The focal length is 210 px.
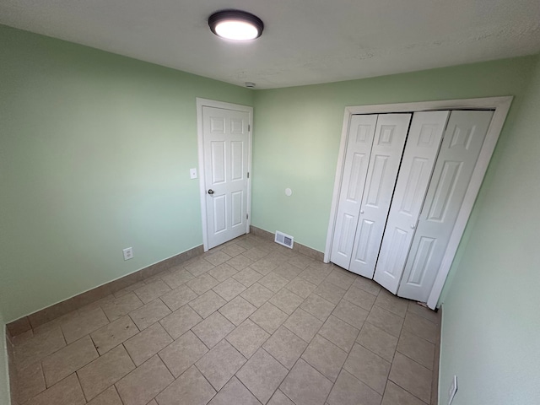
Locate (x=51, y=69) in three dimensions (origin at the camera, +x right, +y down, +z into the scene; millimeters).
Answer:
(-1612, -982, 1548)

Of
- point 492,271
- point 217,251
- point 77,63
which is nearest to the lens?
point 492,271

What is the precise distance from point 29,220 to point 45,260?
37 centimetres

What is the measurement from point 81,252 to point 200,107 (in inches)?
76.2

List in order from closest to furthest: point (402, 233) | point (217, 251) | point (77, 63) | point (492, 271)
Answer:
point (492, 271) → point (77, 63) → point (402, 233) → point (217, 251)

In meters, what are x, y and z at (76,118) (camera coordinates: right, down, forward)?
(-1.58, -0.69, 1.71)

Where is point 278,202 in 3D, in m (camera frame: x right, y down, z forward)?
(0.14, 0.01, 3.25)

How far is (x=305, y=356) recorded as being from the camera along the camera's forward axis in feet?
5.54

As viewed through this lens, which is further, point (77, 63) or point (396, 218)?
point (396, 218)

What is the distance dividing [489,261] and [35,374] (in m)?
3.08

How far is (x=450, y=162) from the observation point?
73.2 inches

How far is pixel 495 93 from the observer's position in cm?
160

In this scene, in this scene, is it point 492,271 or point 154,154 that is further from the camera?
point 154,154

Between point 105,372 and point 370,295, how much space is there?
2.49 metres

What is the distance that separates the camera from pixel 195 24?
1.21 metres

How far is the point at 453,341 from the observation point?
1451mm

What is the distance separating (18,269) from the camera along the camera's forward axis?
1.67 meters

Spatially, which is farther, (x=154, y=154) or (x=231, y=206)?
(x=231, y=206)

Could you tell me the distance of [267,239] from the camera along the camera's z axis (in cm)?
353

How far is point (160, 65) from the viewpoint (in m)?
2.09

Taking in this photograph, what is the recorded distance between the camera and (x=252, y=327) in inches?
75.5

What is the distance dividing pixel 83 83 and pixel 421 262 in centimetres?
348

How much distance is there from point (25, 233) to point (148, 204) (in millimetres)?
911
